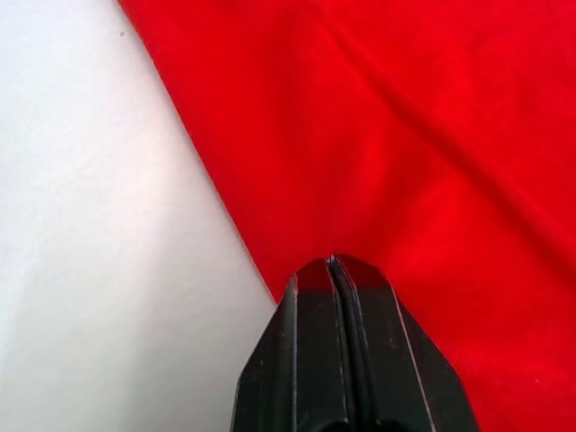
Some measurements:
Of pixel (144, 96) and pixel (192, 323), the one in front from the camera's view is pixel (192, 323).
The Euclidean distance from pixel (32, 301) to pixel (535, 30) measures 15.3 centimeters.
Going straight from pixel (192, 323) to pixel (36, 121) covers 8.6 centimeters.
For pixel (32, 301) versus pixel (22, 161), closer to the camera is pixel (32, 301).
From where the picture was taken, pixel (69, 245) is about 11.3 centimeters away.
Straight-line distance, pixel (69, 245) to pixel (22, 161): 4.0 centimeters.
